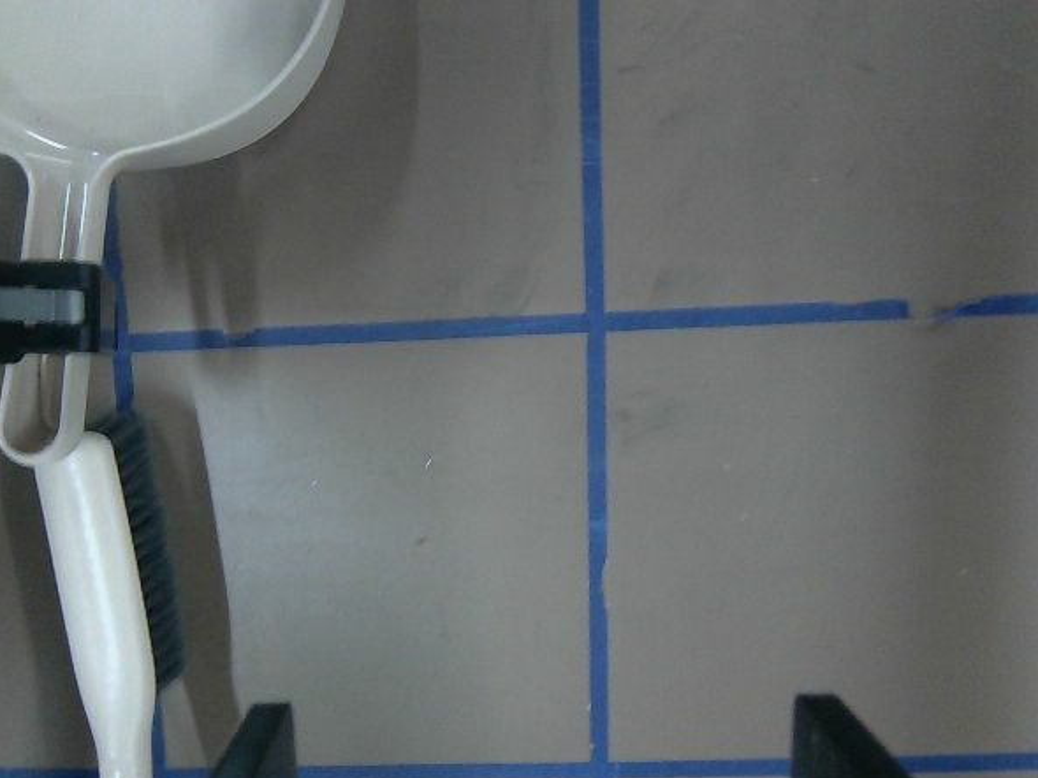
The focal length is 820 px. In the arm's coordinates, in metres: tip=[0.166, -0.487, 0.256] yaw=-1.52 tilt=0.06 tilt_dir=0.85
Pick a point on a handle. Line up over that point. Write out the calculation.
Handle: at (80, 484)
Where the gripper would land: (530, 504)
Error right in the image ~ -0.206 m
Error up in the image ~ 0.021 m
Image right, in the arm's axes = (cos(yaw), sin(yaw)) = (cos(-1.52), sin(-1.52)) = (0.051, -0.999)
Image up, in the arm's axes = (-sin(yaw), cos(yaw)) = (0.999, 0.051)
Move = error right * image right + error up * image up = -0.206 * (0.051, -0.999) + 0.021 * (0.999, 0.051) = (0.010, 0.207) m
Goal = tip + move = (0.166, -0.487) + (0.010, 0.207) = (0.176, -0.280) m
Length of the move = sqrt(0.010**2 + 0.207**2) = 0.207 m
Lined up already (within 0.02 m)? 0.207 >= 0.02, so no
